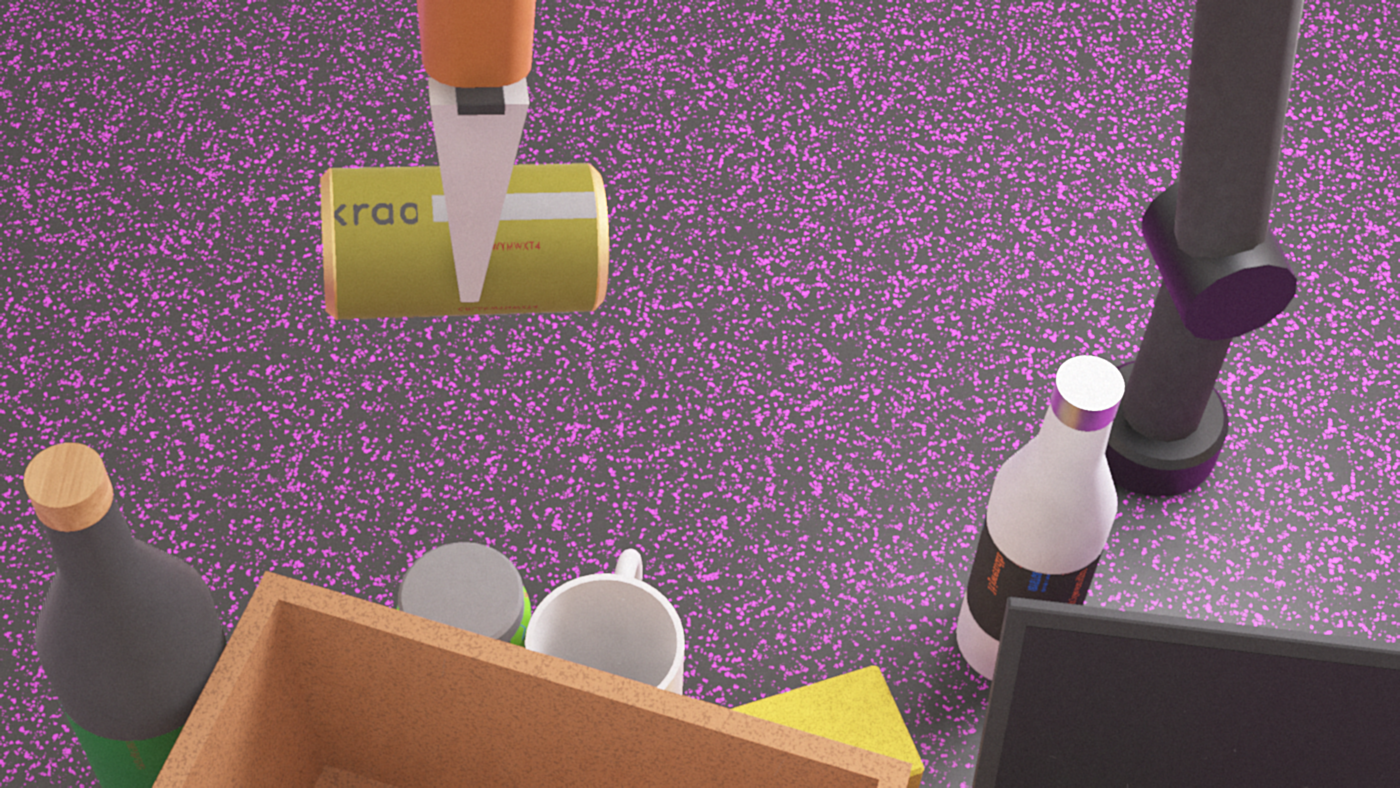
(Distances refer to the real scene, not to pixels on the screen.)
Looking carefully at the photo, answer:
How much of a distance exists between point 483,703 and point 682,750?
0.096 meters

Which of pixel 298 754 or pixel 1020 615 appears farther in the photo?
pixel 298 754

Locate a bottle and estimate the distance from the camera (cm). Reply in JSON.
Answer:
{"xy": [1046, 511], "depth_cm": 94.7}

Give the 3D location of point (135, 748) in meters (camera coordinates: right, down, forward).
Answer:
(-0.247, 0.155, 0.878)

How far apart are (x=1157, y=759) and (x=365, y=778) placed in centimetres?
39.8

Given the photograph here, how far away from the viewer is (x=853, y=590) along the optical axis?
110.1 cm

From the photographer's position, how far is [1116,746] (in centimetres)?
89.6

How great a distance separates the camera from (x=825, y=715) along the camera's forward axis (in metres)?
1.020

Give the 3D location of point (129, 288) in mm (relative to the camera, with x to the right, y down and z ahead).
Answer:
(-345, -64, 1212)

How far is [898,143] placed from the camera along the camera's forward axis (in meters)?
1.300

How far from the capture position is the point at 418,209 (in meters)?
0.855

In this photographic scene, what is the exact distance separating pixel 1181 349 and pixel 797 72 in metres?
0.387

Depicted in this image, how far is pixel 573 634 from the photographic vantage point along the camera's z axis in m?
1.013

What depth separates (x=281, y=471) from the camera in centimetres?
113.7

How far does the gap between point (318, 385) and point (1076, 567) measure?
1.512 ft

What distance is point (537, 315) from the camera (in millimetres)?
1208

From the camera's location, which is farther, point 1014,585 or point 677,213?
point 677,213
